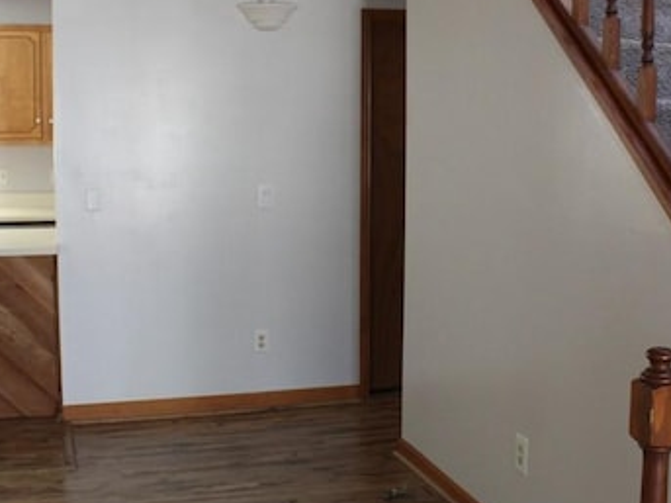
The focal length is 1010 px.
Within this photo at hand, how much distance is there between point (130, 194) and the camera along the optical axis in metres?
4.98

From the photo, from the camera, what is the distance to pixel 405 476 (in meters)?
4.27

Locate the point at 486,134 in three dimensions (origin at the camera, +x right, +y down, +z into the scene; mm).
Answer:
(546, -426, 3659)

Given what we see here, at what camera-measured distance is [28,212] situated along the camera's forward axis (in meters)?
6.80

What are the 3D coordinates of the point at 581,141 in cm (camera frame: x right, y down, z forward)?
(75, -33, 305)

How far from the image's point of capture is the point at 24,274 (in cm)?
500

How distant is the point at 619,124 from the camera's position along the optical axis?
9.42ft

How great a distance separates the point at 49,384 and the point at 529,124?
9.59 ft

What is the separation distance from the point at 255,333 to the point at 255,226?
556 mm

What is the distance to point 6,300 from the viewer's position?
16.4ft

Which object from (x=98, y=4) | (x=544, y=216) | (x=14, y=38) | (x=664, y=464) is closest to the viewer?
(x=664, y=464)

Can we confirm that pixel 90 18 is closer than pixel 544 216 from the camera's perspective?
No

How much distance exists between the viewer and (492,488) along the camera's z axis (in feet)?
12.1

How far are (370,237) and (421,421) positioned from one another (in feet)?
4.31

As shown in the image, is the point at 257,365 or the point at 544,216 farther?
the point at 257,365

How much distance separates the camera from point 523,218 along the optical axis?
340cm

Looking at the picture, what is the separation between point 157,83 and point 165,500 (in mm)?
2045

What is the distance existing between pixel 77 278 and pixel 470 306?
212 cm

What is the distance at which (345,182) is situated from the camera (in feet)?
17.3

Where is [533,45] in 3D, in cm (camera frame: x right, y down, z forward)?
(65, -68, 331)

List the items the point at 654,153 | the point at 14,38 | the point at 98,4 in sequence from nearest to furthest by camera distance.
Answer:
1. the point at 654,153
2. the point at 98,4
3. the point at 14,38

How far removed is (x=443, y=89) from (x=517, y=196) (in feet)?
2.41

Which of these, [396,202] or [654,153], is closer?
[654,153]
